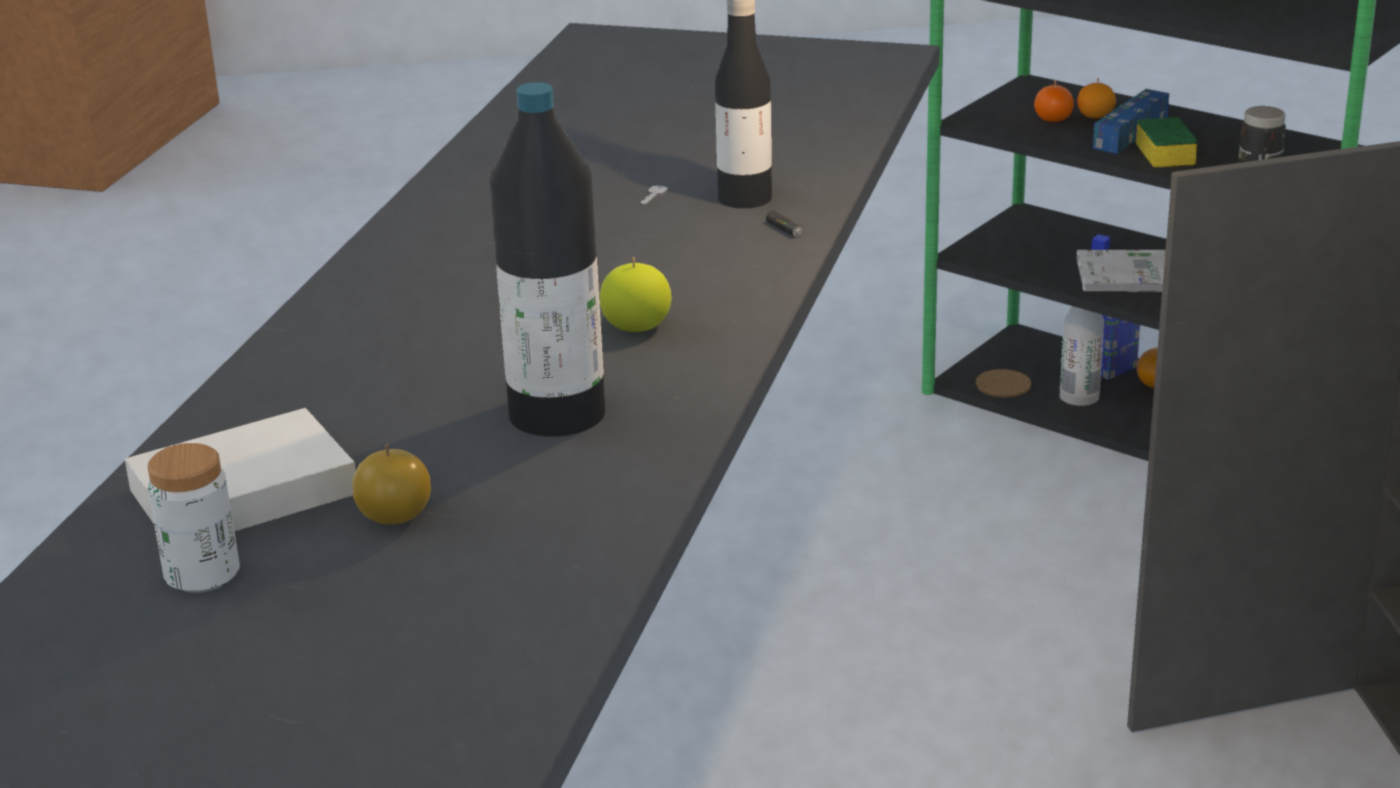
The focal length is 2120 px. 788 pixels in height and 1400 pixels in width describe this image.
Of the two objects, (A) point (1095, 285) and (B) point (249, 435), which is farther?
(A) point (1095, 285)

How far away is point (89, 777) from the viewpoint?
148.4 cm

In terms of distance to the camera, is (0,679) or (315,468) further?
(315,468)

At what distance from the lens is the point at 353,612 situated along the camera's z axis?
5.431 feet

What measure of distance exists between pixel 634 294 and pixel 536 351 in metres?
0.20

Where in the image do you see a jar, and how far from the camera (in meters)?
(192,517), 1.648 meters

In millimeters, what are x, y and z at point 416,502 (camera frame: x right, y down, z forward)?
(-233, 89, 1746)

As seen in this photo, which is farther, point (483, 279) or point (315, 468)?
point (483, 279)

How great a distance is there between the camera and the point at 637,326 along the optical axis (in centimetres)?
204.6

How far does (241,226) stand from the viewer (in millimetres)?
4299

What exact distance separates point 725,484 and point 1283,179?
3.861ft

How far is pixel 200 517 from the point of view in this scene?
5.414 ft

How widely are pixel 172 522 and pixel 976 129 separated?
1956mm

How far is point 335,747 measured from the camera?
150.5 centimetres

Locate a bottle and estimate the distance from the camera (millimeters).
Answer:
(743, 114), 2278 millimeters

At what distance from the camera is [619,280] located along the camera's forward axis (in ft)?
6.69

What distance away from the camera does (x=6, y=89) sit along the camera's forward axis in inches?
174.06

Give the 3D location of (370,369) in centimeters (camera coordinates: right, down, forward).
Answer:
(-31.3, -2.3, 201.8)

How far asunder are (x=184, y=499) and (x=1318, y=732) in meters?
1.67
